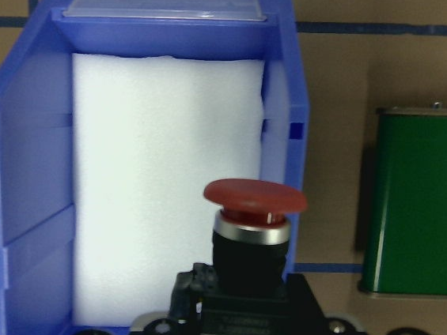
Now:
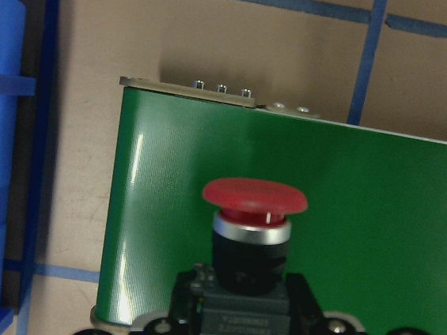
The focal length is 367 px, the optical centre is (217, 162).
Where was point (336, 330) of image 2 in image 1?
on the gripper
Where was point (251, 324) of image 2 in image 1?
moved
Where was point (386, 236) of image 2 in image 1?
out of view
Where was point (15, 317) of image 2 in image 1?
hidden
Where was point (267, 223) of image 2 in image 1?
moved
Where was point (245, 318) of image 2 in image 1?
moved
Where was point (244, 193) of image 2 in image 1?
moved
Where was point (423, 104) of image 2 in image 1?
out of view
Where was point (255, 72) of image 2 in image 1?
[442, 88]
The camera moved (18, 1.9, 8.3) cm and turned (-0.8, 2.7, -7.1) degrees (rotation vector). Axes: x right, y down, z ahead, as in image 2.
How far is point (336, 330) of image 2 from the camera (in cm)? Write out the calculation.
In image 1: it moves with the camera, so can't triangulate
Estimated depth ≈ 11.0 cm
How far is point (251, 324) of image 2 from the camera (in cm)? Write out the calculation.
In image 1: it moved, so can't triangulate
Estimated depth ≈ 13.8 cm
